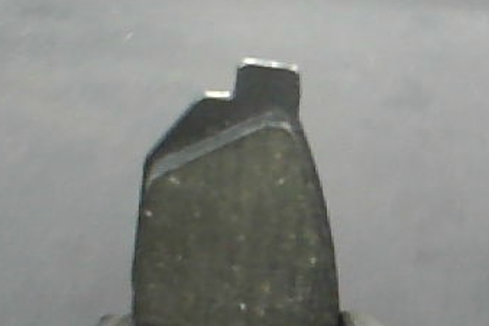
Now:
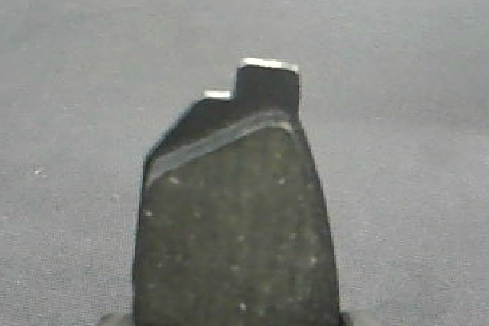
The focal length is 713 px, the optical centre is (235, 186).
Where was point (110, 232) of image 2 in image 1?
[189, 67]
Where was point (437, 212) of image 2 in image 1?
[423, 51]
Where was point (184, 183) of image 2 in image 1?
moved
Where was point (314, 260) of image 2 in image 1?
moved
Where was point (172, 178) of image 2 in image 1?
moved
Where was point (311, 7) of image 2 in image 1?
out of view
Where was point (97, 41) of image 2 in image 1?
out of view
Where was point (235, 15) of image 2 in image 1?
out of view
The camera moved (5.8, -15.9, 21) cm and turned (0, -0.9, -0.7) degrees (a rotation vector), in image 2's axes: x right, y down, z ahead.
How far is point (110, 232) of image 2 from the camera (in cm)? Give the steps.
Match in image 1: (189, 67)
Lens distortion: small
Corrected for the turn = (189, 67) rotated by (0, 0.9, 0.7) degrees = (202, 67)
Parallax in y = 67 - 232 = -165 px
Pixels from centre = 67 - 186 = -119 px
Depth = (focal length * move down - pixels from centre * move ahead) / parallax = (713 * (-15.9) - (-119) * 21) / (-165) = (-11336.7 - (-2499)) / (-165) = -8837.7 / (-165) = 53.6 cm
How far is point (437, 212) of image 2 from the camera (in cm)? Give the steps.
Match in image 1: (423, 51)
Lens distortion: small
Corrected for the turn = (423, 51) rotated by (0, 0.9, 0.7) degrees = (437, 53)
Parallax in y = 53 - 212 = -159 px
Pixels from centre = 53 - 186 = -133 px
Depth = (focal length * move down - pixels from centre * move ahead) / parallax = (713 * (-15.9) - (-133) * 21) / (-159) = (-11336.7 - (-2793)) / (-159) = -8543.7 / (-159) = 53.7 cm
